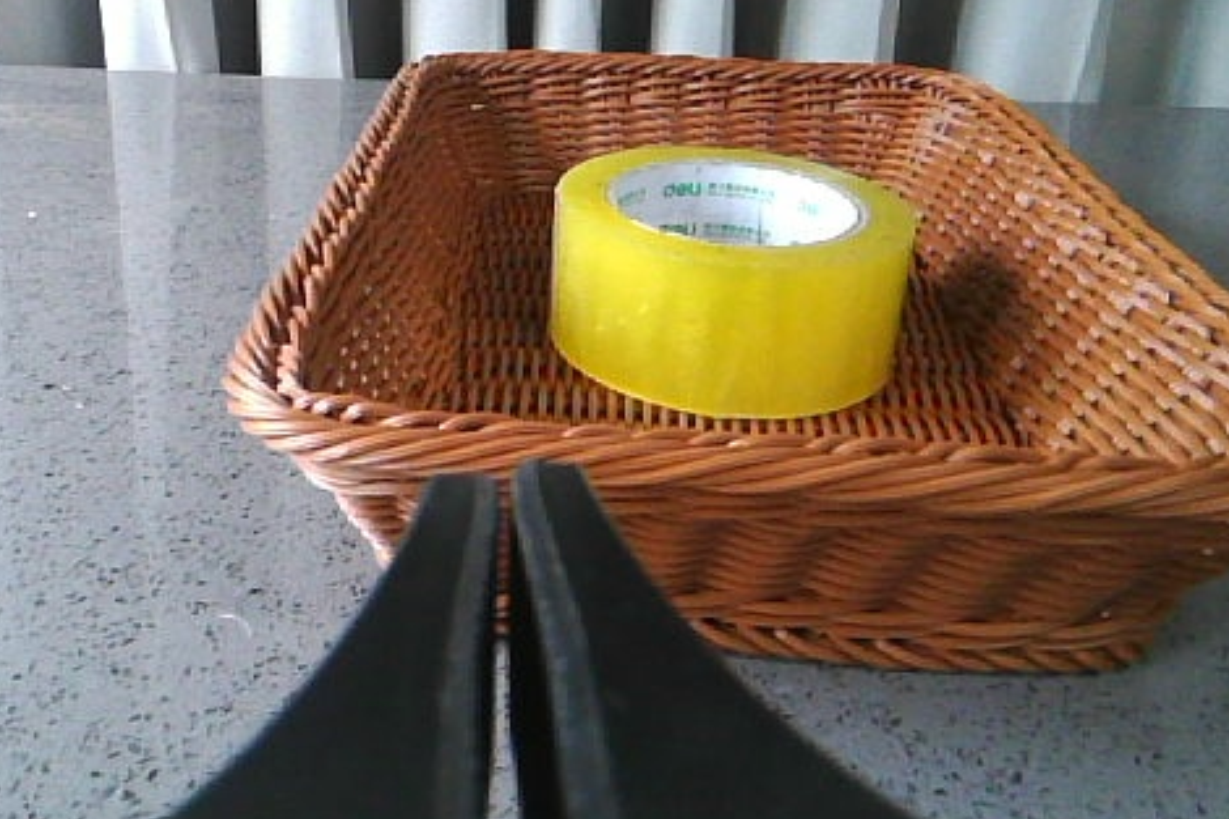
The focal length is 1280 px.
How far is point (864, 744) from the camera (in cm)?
27.3
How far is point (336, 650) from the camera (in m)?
0.081
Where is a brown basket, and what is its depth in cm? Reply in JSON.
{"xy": [1144, 419], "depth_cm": 32.8}
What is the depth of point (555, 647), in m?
0.082
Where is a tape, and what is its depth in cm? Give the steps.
Location: (730, 281)
Edge pixels: (556, 258), (901, 307)
Span in the image = sqrt((901 - 556)**2 + (307 - 258)**2) = 348 px
True span ~ 10.4 cm
Distance from the camera = focal length * true span / span in the image = 1280 * 10.4 / 348 = 38.3 cm
